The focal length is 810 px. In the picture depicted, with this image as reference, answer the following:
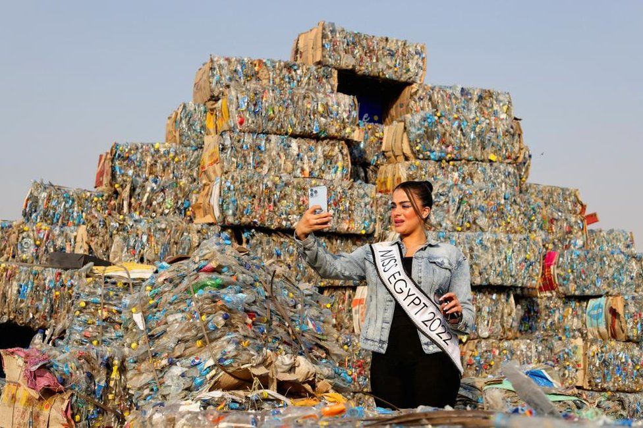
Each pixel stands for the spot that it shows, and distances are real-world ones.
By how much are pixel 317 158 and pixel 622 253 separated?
191 inches

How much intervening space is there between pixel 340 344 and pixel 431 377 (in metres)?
2.52

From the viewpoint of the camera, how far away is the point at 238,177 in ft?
29.7

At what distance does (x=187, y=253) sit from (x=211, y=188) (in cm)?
81

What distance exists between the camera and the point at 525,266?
32.8ft

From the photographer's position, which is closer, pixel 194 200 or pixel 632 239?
pixel 194 200

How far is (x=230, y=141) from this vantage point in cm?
931

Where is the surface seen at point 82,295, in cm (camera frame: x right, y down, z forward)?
(-224, 76, 763)

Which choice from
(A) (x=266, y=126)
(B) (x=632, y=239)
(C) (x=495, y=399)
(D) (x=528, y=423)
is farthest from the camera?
(B) (x=632, y=239)

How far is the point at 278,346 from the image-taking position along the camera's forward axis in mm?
6008

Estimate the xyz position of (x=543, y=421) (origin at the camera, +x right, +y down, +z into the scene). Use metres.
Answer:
(0.65, 0.60, 2.37)

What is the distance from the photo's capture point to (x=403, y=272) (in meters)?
4.94

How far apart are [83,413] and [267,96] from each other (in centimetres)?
464

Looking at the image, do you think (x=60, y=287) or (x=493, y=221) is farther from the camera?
(x=493, y=221)

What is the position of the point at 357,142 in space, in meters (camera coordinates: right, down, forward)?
(0.46, -0.92, 10.42)

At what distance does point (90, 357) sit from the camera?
6113 millimetres

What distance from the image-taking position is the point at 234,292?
635 centimetres

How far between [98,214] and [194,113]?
7.05 ft

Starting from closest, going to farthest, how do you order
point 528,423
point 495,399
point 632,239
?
point 528,423 → point 495,399 → point 632,239

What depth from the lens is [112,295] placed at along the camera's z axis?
7.74 m

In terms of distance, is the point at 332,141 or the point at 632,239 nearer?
the point at 332,141

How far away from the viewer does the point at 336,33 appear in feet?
34.0

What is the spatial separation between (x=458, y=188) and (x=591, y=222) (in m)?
3.66
